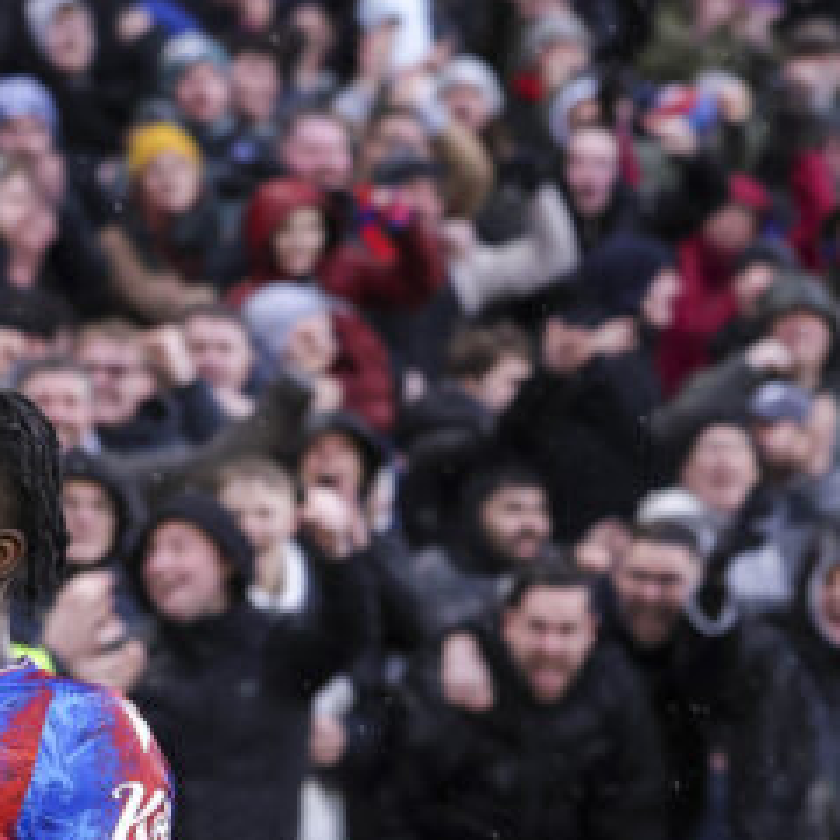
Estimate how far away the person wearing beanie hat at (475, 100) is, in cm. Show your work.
Edges: (440, 72), (502, 114)
Physical size ≈ 31.0 cm
Size in pixels = sqrt((502 - 440)^2 + (114 - 72)^2) = 75 px
Focal length ≈ 3880 px
Depth = focal length * physical size / size in pixels = 3880 * 31.0 / 75 = 1603.7 cm
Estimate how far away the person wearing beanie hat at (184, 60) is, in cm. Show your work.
Edges: (158, 62), (230, 62)
Physical size ≈ 29.3 cm
Size in pixels = 230 - 158 = 72 px
Depth = focal length * physical size / size in pixels = 3880 * 29.3 / 72 = 1578.9 cm
